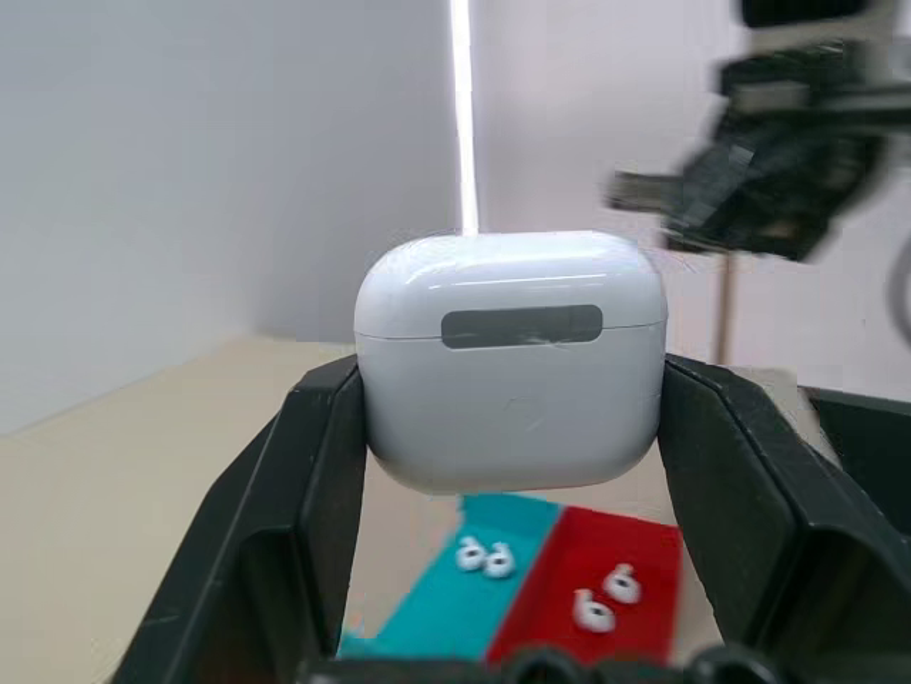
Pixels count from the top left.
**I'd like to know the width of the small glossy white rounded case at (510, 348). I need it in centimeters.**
5

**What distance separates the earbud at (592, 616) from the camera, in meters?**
0.30

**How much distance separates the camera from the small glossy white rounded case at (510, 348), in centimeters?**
9

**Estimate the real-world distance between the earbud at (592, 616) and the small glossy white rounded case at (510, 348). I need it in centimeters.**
27

